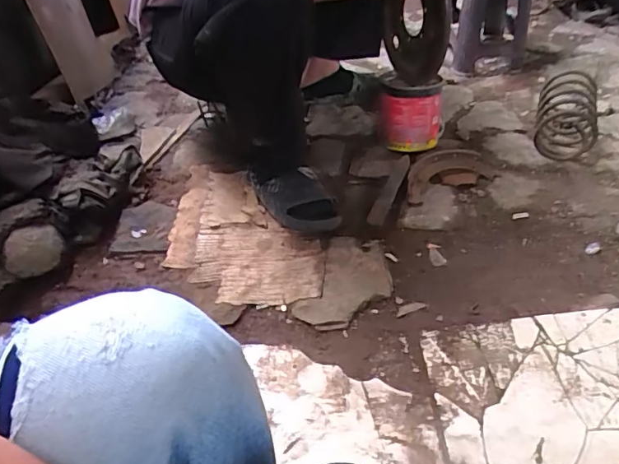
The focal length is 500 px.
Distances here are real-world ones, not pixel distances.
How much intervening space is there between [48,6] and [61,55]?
0.10 meters

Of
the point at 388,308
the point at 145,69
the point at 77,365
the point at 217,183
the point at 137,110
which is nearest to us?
the point at 77,365

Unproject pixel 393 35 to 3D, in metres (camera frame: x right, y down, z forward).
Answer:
(0.186, -0.435, 1.091)

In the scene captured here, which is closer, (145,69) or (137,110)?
(137,110)

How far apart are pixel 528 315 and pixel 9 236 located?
2.894ft

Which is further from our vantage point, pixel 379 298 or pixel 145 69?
pixel 145 69

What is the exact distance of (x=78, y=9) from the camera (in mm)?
1299

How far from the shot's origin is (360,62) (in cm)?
133.3

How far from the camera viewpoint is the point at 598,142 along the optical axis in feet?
3.65

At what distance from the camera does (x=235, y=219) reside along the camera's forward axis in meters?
1.01

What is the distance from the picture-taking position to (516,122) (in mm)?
1251

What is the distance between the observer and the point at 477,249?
37.28 inches

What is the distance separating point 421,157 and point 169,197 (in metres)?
0.57

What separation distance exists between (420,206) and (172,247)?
1.650ft

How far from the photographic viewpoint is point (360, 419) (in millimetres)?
724

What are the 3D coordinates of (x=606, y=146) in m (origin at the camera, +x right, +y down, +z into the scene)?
(0.693, -0.199, 1.117)

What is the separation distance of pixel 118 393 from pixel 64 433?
29mm

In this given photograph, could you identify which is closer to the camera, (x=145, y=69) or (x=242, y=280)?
(x=242, y=280)

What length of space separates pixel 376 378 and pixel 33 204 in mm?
686

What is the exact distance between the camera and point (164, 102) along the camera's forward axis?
1.37m

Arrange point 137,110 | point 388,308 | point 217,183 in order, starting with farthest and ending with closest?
1. point 137,110
2. point 217,183
3. point 388,308

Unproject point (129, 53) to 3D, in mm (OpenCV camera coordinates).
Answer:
(-548, -549, 1566)

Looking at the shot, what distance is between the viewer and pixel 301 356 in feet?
2.67
